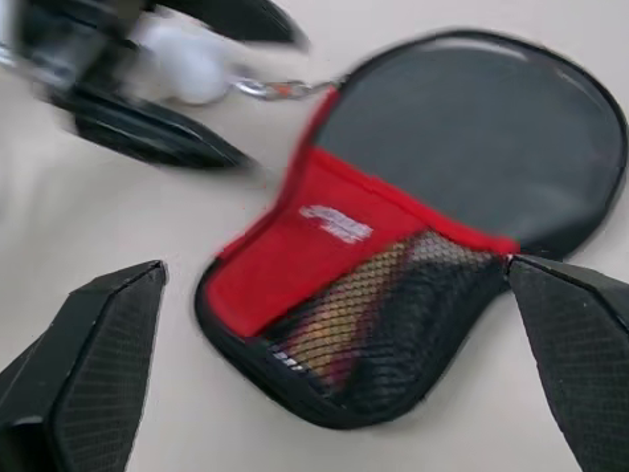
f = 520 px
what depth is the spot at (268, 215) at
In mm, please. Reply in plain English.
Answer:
The spot at (268, 215) sits about 285 millimeters away.
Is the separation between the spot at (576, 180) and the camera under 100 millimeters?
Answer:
No.
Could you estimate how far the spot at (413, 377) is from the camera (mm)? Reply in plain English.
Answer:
Close to 237 millimeters.
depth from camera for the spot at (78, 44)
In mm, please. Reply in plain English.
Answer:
Around 192 millimeters.
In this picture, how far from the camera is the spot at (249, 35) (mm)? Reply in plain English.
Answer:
It's about 249 millimeters away.
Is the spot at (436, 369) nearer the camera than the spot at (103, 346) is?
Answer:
No.
